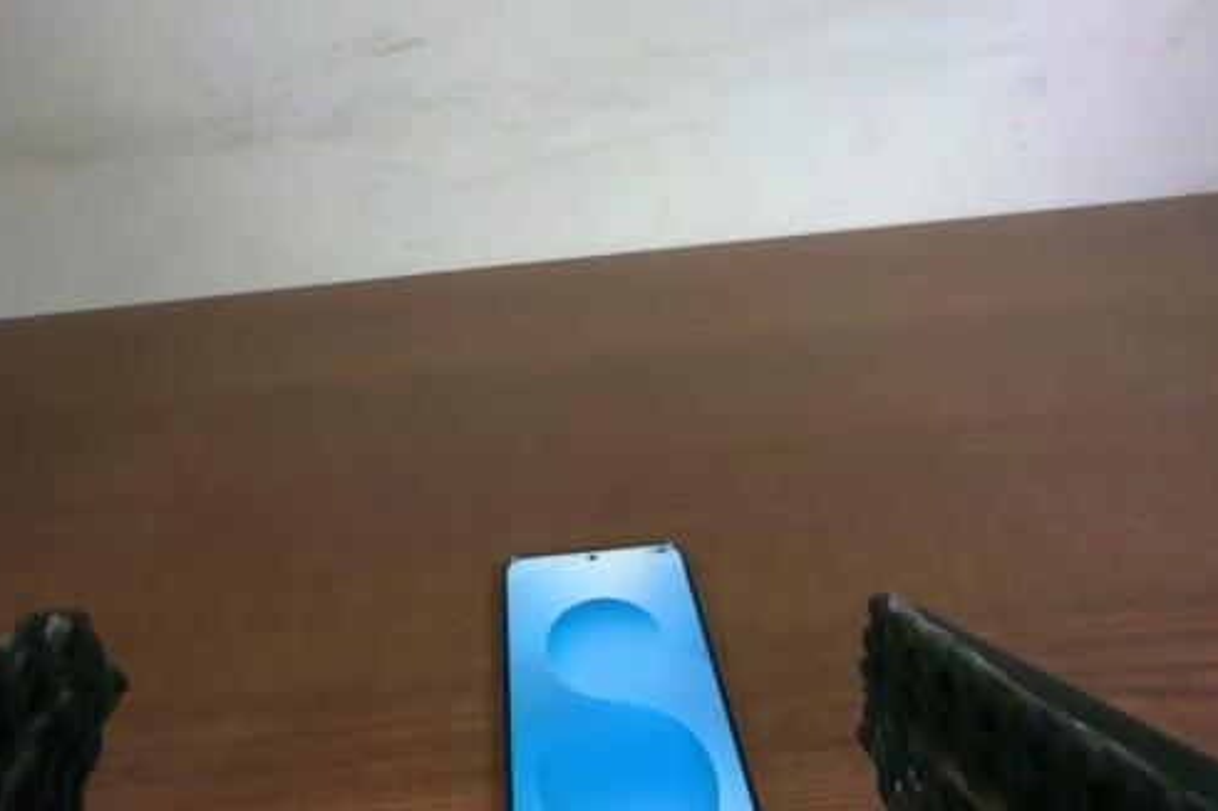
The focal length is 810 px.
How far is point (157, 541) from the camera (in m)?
0.382
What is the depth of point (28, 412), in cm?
50.3
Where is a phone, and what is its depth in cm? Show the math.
Location: (621, 725)
Endpoints: (509, 682), (717, 676)
Size in the image = √((717 - 509)² + (682 - 676)²) = 208 px
Actual size ≈ 7.2 cm
Depth = focal length · actual size / size in the image = 810 · 7.2 / 208 = 28.0 cm
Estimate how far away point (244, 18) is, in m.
0.532
